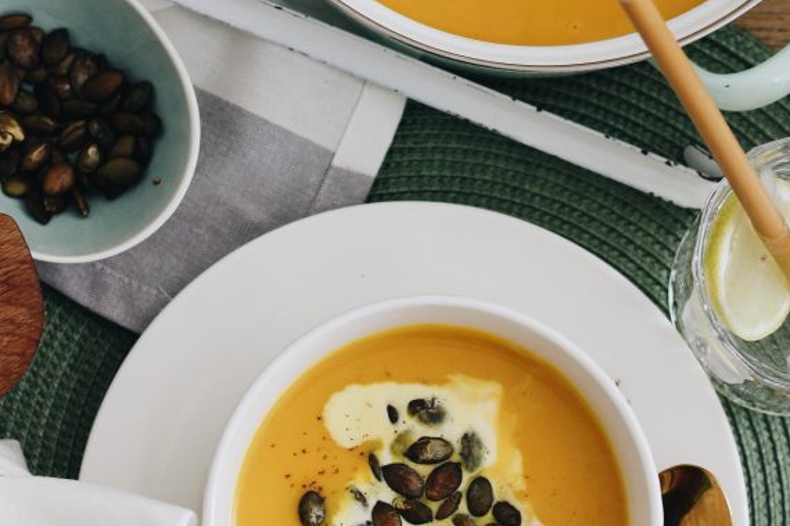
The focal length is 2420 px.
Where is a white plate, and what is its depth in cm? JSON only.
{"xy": [464, 263], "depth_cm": 89.4}
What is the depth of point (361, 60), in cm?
91.0
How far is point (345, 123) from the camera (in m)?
0.915
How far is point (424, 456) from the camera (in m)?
0.859
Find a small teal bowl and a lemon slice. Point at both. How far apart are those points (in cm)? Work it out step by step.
Small teal bowl: pixel (88, 29), depth: about 92.3 cm
Lemon slice: pixel (750, 266), depth: about 89.3 cm
Offset across the image: about 26.2 cm
Depth offset = 92.3 - 89.3 = 3.0 cm
Distance = sqrt(offset across the image^2 + depth offset^2) = sqrt(26.2^2 + 3.0^2) = 26.4 cm
